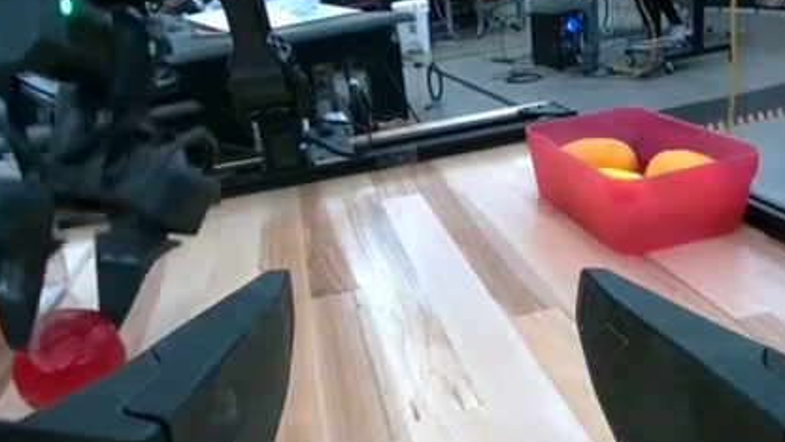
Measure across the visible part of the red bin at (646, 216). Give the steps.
True size ≈ 18.4 cm
Edge pixels: (544, 198), (757, 155)
Size in the image = √((757 - 544)² + (198 - 155)²) = 217 px
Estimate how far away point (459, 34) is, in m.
5.52
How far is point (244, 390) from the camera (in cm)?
8.0
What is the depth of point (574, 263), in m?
0.48
